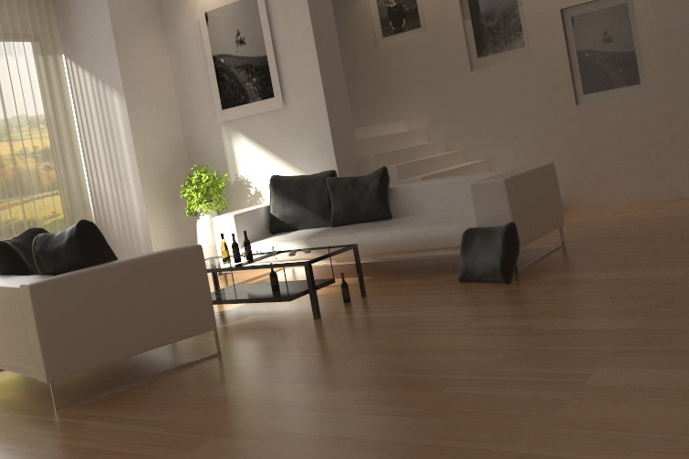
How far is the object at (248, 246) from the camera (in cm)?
666.8
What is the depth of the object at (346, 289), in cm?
633.2
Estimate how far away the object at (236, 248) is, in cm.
663.1
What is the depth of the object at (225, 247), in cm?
669.7
